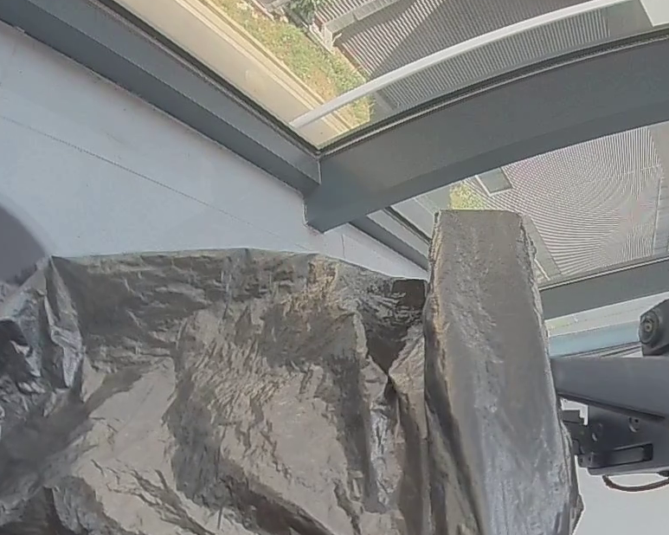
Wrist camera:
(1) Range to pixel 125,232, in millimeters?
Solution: About 676 millimeters.
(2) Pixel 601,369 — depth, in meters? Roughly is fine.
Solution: Its depth is about 0.14 meters.
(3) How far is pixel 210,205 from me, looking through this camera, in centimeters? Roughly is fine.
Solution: Its depth is about 84 centimeters.
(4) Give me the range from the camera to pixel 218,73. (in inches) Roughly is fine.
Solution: That's 33 inches.
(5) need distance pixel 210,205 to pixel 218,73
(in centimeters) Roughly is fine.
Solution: That's roughly 24 centimeters.
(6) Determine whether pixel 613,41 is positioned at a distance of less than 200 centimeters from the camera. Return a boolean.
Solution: true
